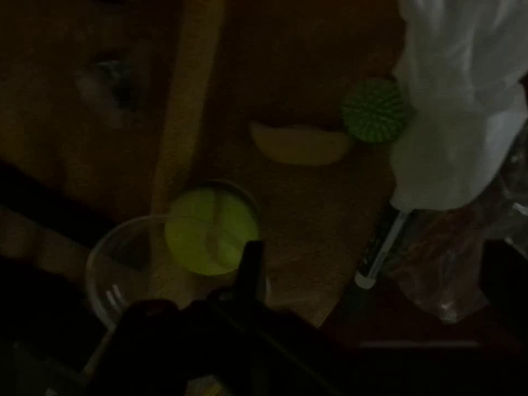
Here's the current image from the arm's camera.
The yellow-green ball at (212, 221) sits 9.7 inches from the camera.
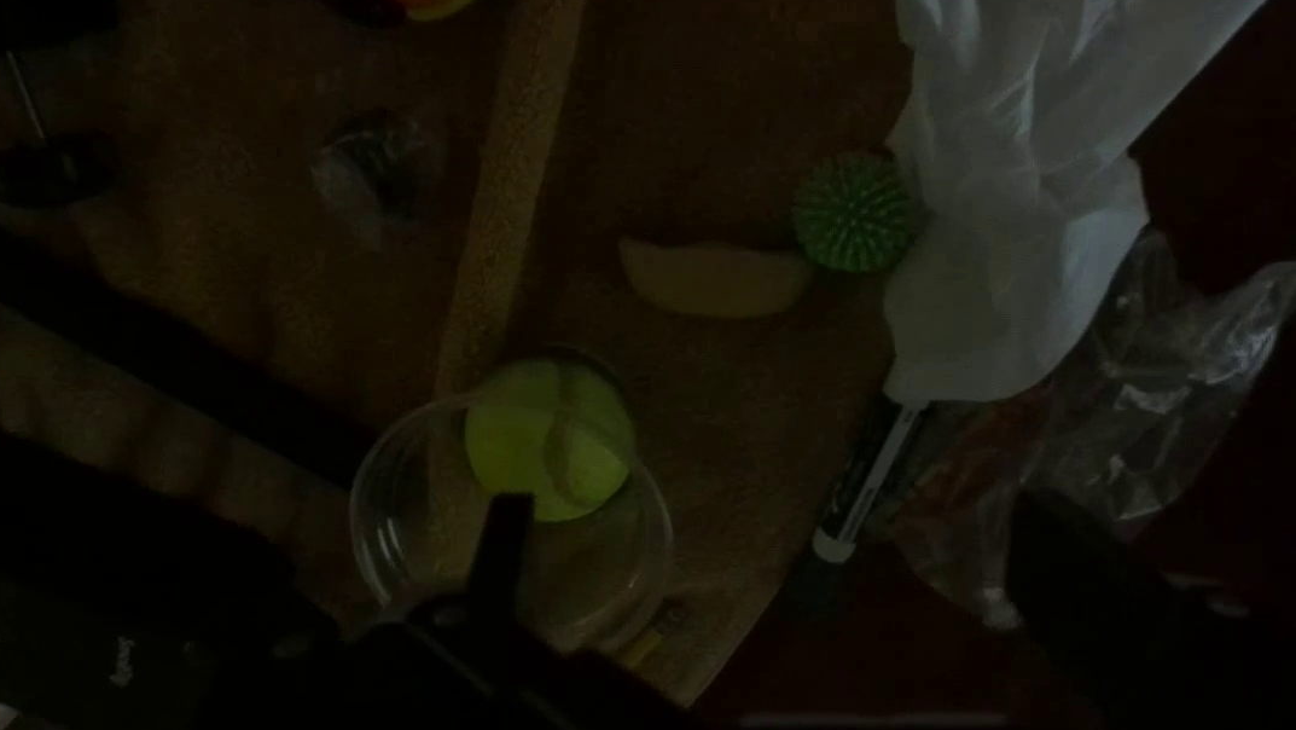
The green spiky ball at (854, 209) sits 10.9 inches from the camera.
